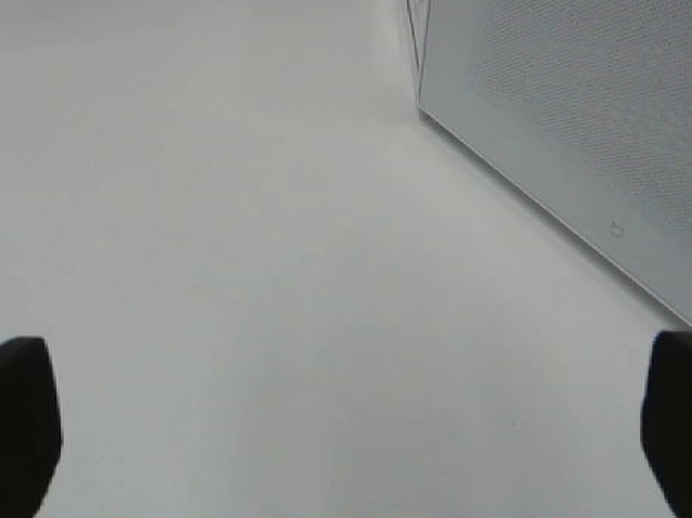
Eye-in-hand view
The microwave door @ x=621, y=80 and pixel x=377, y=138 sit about 189 mm from each other.
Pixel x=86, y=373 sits 398 mm from the camera.
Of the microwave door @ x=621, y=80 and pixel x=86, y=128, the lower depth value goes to the microwave door @ x=621, y=80.
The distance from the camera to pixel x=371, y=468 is 364 mm.
